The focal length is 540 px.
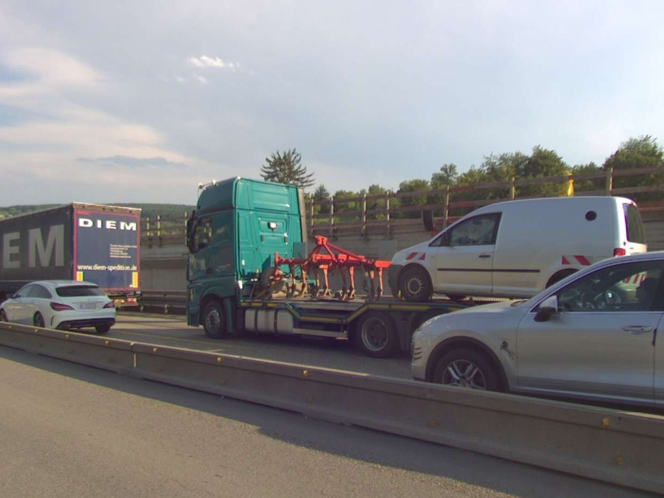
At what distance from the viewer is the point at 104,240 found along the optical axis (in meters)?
19.6

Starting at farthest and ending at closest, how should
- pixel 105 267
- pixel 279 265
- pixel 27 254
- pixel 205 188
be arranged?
pixel 27 254
pixel 105 267
pixel 205 188
pixel 279 265

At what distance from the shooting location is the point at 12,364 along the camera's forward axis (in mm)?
9502

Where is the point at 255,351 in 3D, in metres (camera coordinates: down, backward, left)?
(2.01, -10.79, 1.56)

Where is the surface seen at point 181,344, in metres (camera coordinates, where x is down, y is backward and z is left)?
(2.11, -12.12, 3.42)

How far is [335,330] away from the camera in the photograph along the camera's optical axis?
424 inches

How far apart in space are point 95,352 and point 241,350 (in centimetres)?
298

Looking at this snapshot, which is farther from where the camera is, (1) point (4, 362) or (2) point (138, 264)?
(2) point (138, 264)

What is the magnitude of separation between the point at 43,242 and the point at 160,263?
9.67 meters

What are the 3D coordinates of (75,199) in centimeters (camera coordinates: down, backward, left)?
(-168, -1893, 903)

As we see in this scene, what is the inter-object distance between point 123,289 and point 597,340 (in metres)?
18.3

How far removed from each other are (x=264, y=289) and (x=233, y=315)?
1.07 m

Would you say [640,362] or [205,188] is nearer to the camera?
[640,362]

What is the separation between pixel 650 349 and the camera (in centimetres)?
440

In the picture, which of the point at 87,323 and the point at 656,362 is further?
the point at 87,323

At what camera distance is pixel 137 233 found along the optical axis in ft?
66.7

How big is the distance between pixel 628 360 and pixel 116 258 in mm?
18602

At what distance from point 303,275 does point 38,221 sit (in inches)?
531

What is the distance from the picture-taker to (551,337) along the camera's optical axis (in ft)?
16.1

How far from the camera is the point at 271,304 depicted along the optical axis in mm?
11555

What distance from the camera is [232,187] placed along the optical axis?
12.6 metres

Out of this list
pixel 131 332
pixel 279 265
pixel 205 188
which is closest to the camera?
pixel 279 265

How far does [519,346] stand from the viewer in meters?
5.22
